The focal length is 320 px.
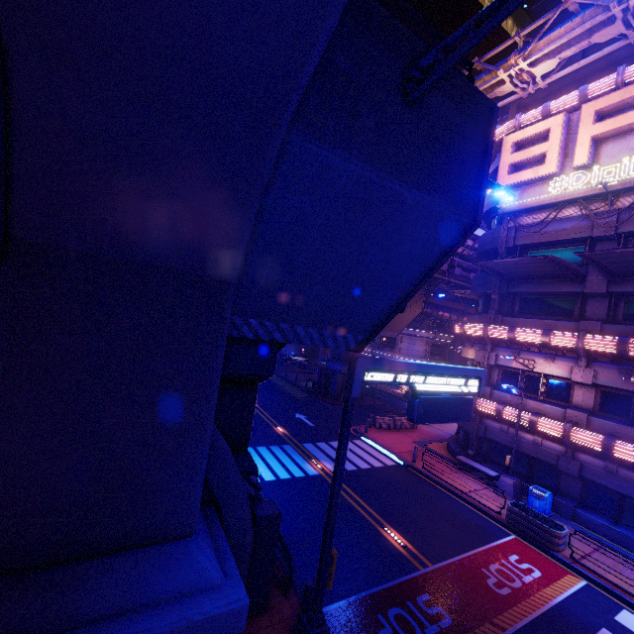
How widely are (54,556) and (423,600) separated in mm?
10734

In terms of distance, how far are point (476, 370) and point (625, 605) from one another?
33.8 feet

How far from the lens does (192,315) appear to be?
4473mm

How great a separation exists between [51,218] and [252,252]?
3.13 meters

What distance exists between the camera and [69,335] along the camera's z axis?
12.5 ft

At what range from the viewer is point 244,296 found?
700 cm

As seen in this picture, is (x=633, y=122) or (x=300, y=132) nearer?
(x=300, y=132)

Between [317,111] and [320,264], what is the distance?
2.80m

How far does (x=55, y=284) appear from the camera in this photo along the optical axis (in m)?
3.70

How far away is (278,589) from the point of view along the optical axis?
9273mm

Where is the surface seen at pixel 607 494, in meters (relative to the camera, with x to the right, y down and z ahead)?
(14.22, 8.70, 15.51)

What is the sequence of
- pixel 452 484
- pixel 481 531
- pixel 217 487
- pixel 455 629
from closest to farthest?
1. pixel 217 487
2. pixel 455 629
3. pixel 481 531
4. pixel 452 484

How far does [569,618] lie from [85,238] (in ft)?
53.9

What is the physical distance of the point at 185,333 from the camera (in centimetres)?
445

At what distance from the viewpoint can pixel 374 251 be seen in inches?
273

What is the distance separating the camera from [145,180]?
3.69 m

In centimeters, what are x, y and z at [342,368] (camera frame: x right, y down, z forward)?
(273, 551, 3422)

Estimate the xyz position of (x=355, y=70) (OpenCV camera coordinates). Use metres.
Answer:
(0.63, -4.03, 5.20)

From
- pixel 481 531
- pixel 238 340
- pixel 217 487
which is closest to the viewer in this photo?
pixel 217 487

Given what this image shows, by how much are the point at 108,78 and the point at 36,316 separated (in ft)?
8.71

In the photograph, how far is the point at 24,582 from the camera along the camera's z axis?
3.68 metres

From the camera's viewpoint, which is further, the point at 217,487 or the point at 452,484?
the point at 452,484

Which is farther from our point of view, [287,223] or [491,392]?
[491,392]
